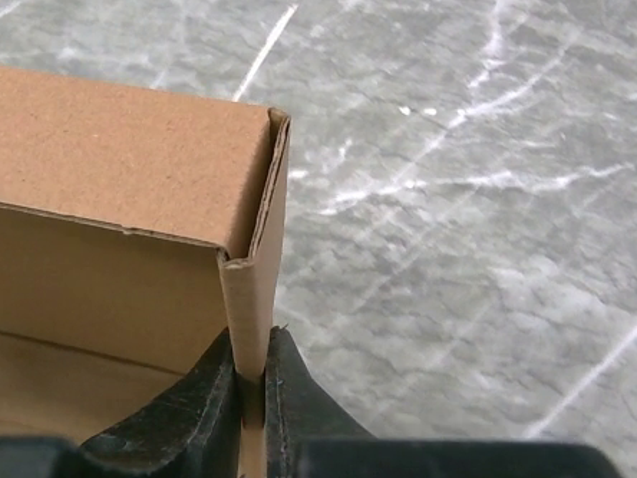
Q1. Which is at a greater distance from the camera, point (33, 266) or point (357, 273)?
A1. Point (357, 273)

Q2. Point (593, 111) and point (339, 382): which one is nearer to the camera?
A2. Point (339, 382)

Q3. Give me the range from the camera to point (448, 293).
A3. 9 inches

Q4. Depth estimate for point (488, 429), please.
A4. 8 inches

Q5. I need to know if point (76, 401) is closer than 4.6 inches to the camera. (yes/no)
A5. No

